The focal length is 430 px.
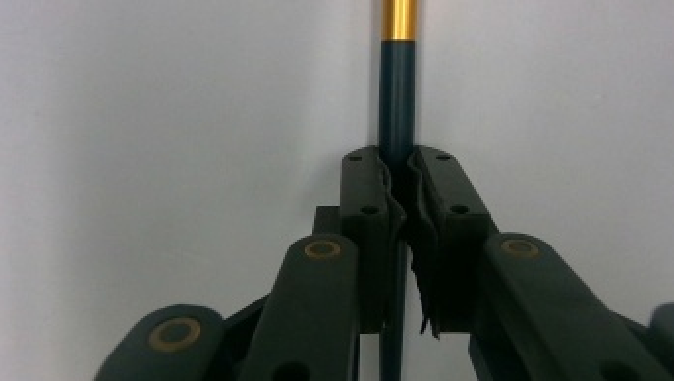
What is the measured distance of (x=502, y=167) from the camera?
104 millimetres

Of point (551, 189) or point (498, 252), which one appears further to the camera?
point (551, 189)

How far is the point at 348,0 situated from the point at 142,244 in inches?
3.10

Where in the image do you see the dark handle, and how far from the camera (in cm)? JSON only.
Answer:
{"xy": [395, 91], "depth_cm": 9.6}

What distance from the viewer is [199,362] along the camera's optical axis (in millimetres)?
54

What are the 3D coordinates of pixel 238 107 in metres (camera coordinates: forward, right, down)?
(0.103, -0.023, -0.020)

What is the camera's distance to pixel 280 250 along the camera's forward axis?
4.42 inches

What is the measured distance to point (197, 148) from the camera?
105 millimetres

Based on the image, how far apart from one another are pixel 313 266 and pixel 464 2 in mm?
68

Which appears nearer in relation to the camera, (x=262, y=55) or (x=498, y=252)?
(x=498, y=252)

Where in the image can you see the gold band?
[401, 2]

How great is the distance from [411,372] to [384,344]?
0.02 m

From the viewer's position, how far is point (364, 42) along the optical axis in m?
0.10

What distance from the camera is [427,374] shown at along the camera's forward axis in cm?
12.1

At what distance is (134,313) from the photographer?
11.8cm

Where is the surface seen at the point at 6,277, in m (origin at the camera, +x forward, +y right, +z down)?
(0.116, -0.086, 0.023)

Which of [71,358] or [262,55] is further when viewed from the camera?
[71,358]

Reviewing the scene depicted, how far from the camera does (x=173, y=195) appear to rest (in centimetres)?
10.9
